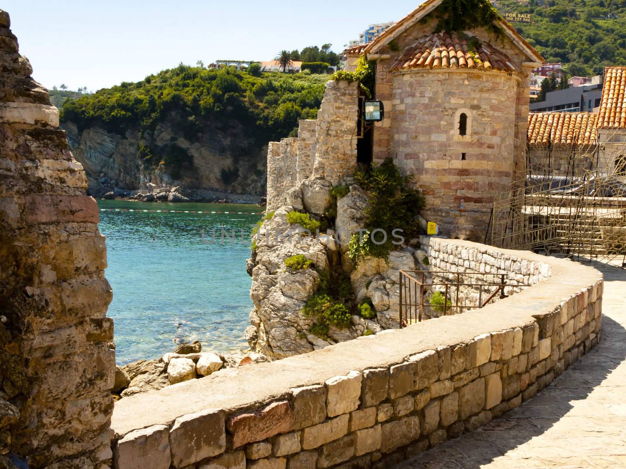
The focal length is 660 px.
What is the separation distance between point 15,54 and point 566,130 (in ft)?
74.5

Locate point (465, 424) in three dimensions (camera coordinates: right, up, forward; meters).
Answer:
(1.26, -1.57, 5.45)

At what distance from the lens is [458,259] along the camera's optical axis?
12.6 meters

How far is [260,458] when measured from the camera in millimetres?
3925

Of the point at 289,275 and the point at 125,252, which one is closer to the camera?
the point at 289,275

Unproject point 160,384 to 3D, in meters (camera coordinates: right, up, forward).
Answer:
(-2.71, -2.67, 11.69)

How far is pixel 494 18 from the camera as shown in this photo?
54.0ft

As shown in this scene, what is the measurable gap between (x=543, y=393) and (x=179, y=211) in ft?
220

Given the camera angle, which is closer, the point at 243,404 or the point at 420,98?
the point at 243,404

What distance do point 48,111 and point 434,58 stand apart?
13.2 meters

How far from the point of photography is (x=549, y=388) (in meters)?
6.57

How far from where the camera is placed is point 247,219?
6421cm

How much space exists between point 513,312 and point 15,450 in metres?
4.82

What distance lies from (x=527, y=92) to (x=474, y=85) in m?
2.53

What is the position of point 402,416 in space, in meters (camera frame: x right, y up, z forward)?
(0.66, -1.34, 4.87)

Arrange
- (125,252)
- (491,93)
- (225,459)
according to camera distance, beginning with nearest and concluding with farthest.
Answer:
(225,459), (491,93), (125,252)

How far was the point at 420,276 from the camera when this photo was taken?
45.9ft

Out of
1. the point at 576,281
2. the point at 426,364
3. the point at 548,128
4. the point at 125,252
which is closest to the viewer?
the point at 426,364

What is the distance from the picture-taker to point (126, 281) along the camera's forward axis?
34893 millimetres

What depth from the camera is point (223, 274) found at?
37010mm

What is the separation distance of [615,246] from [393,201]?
5.73 m

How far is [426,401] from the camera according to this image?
5071 millimetres

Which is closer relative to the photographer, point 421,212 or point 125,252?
point 421,212
